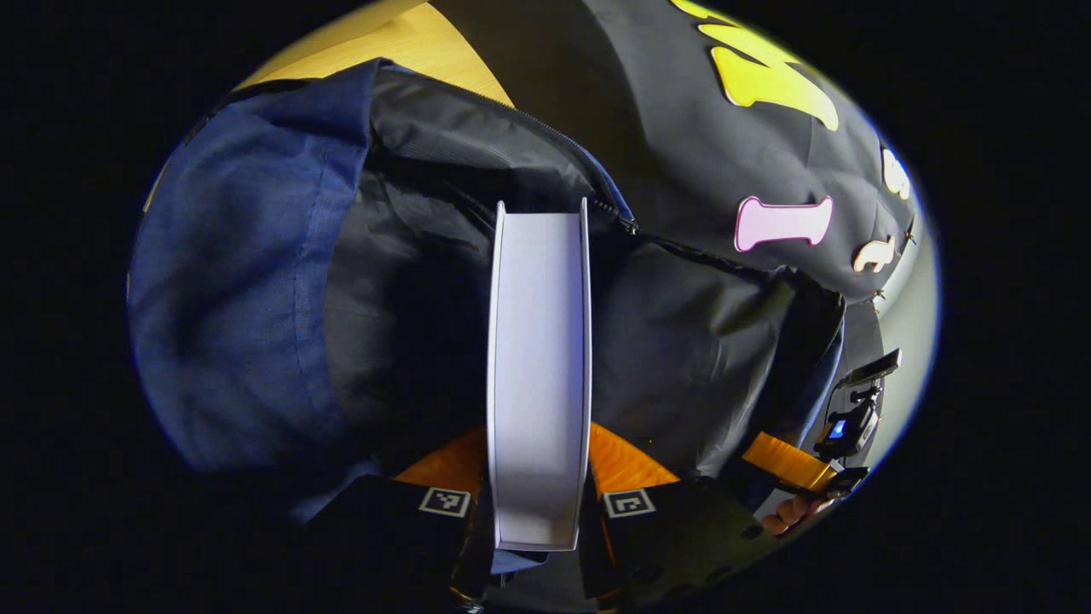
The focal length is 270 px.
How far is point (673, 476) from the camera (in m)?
0.077
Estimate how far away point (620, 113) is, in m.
0.277
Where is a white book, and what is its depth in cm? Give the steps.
Position in the image: (538, 375)
Endpoints: (487, 376), (591, 376)
Apparent size = 591 - 487 = 104 px
Real size: about 3.9 cm
Depth = focal length * real size / apparent size = 270 * 3.9 / 104 = 10.1 cm
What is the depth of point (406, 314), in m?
0.143
